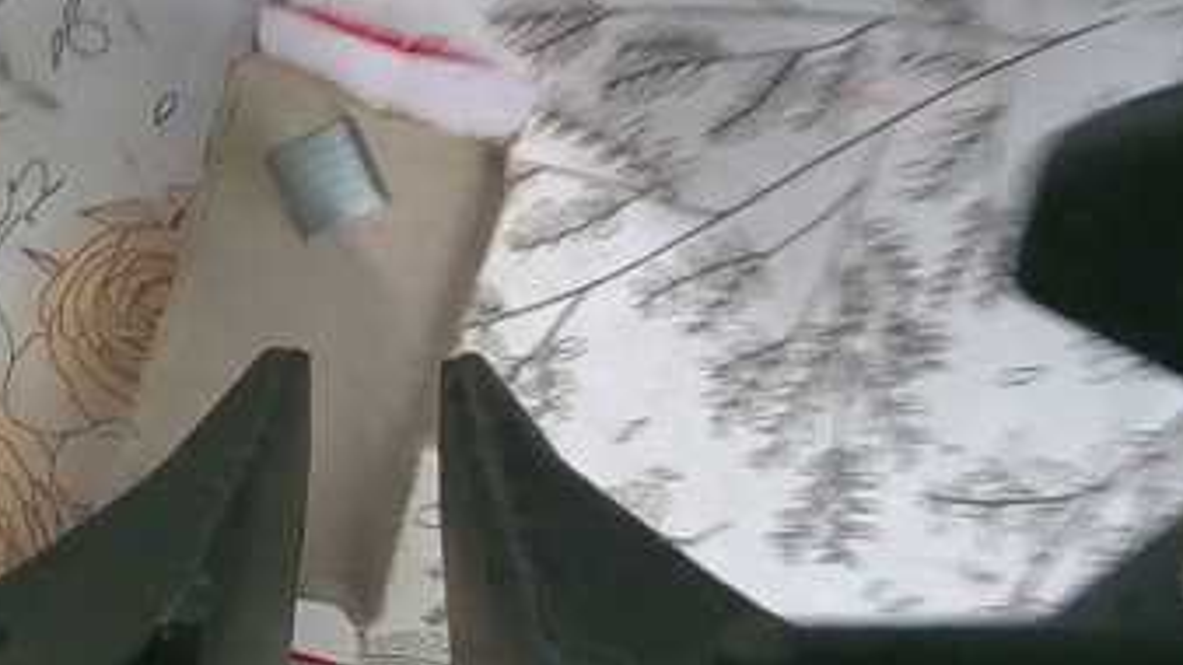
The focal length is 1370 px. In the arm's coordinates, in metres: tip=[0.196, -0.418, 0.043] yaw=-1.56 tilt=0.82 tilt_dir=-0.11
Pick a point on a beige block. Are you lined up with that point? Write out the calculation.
Beige block: pixel (316, 299)
Where the gripper would land if lowered straight down: (339, 335)
Error right in the image ≈ -0.003 m
Error up in the image ≈ 0.005 m
Image right, in the arm's axes = (cos(yaw), sin(yaw)) = (cos(-1.56), sin(-1.56)) = (0.011, -1.000)
Image up, in the arm's axes = (-sin(yaw), cos(yaw)) = (1.000, 0.011)
Move = error right × image right + error up × image up = -0.003 × (0.011, -1.000) + 0.005 × (1.000, 0.011) = (0.005, 0.003) m
Goal = tip + move = (0.196, -0.418) + (0.005, 0.003) = (0.201, -0.415) m
Length of the move = √(0.005² + 0.003²) = 0.006 m
Lined up (within 0.02 m)? 0.006 < 0.02, so yes
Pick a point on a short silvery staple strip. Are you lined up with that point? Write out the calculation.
Short silvery staple strip: pixel (323, 173)
Where the gripper would land if lowered straight down: (339, 335)
Error right in the image ≈ -0.003 m
Error up in the image ≈ 0.022 m
Image right, in the arm's axes = (cos(yaw), sin(yaw)) = (cos(-1.56), sin(-1.56)) = (0.011, -1.000)
Image up, in the arm's axes = (-sin(yaw), cos(yaw)) = (1.000, 0.011)
Move = error right × image right + error up × image up = -0.003 × (0.011, -1.000) + 0.022 × (1.000, 0.011) = (0.022, 0.003) m
Goal = tip + move = (0.196, -0.418) + (0.022, 0.003) = (0.218, -0.415) m
Length of the move = √(0.022² + 0.003²) = 0.022 m
Lined up (within 0.02 m)? 0.022 ≥ 0.02, so no
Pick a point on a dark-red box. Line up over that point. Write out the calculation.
Dark-red box: pixel (330, 638)
Where the gripper would land if lowered straight down: (339, 335)
Error right in the image ≈ -0.001 m
Error up in the image ≈ -0.041 m
Image right, in the arm's axes = (cos(yaw), sin(yaw)) = (cos(-1.56), sin(-1.56)) = (0.011, -1.000)
Image up, in the arm's axes = (-sin(yaw), cos(yaw)) = (1.000, 0.011)
Move = error right × image right + error up × image up = -0.001 × (0.011, -1.000) + (-0.041) × (1.000, 0.011) = (-0.041, 0.001) m
Goal = tip + move = (0.196, -0.418) + (-0.041, 0.001) = (0.155, -0.417) m
Length of the move = √((-0.041)² + 0.001²) = 0.041 m
Lined up already (within 0.02 m)? 0.041 ≥ 0.02, so no
